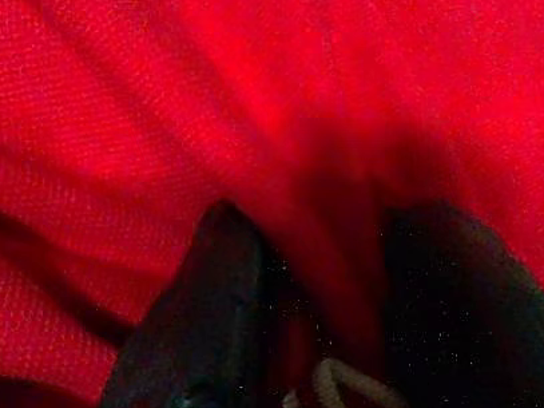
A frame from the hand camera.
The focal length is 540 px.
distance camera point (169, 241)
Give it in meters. Approximately 0.090 meters.
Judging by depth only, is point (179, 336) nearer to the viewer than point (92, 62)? Yep.
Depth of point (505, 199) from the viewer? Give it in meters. Approximately 0.097 meters.
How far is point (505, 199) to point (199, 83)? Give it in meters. Approximately 0.059 meters.
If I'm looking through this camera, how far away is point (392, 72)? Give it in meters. Approximately 0.095 meters.
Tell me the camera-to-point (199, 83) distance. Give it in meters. Approximately 0.084 meters.
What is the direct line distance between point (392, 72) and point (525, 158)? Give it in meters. Approximately 0.031 meters.
